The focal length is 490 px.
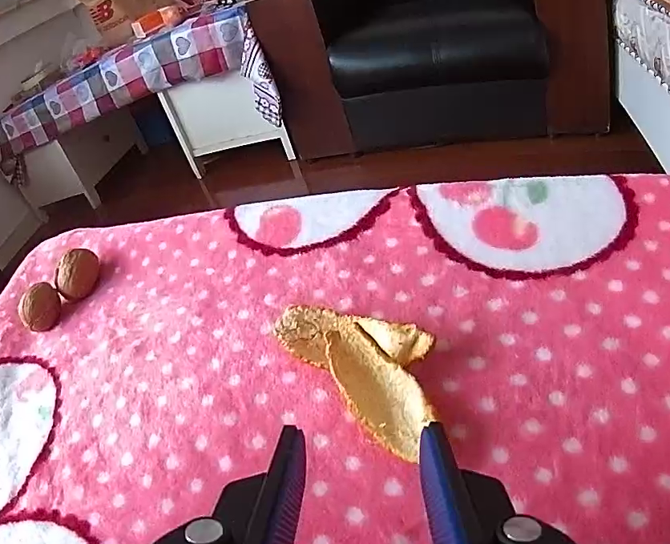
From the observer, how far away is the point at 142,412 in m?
0.228

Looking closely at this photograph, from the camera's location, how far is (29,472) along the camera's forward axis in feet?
0.710

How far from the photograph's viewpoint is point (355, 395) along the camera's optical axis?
0.616ft

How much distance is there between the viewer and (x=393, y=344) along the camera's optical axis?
7.99 inches

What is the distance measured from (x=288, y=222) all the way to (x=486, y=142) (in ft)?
3.740

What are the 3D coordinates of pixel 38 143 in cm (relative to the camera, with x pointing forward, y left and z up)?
(159.9, 113.4, 50.9)

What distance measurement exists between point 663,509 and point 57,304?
368 millimetres

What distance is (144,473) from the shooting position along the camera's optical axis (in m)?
0.200

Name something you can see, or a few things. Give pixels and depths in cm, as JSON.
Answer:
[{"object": "black armchair", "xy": [434, 11], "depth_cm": 121.9}, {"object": "pink dotted blanket", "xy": [571, 413], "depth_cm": 16.6}]

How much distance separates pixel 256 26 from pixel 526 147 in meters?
0.786

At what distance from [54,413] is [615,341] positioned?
0.294m

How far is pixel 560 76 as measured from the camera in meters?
1.094

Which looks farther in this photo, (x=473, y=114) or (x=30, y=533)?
(x=473, y=114)

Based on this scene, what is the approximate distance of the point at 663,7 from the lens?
2.144 ft

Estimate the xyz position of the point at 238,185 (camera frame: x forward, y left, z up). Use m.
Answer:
(1.531, 0.306, 0.276)

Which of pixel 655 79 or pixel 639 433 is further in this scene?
pixel 655 79

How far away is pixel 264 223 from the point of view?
302 mm

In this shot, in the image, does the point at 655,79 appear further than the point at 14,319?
Yes
